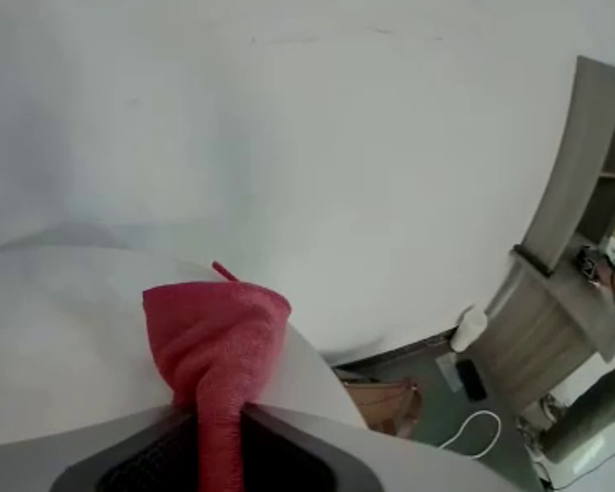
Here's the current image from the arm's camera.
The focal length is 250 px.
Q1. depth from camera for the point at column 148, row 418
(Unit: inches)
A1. 2.6 inches

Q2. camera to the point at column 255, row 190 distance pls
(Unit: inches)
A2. 14.4 inches

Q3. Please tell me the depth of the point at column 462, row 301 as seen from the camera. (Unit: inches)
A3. 32.0 inches

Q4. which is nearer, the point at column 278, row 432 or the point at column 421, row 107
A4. the point at column 278, row 432

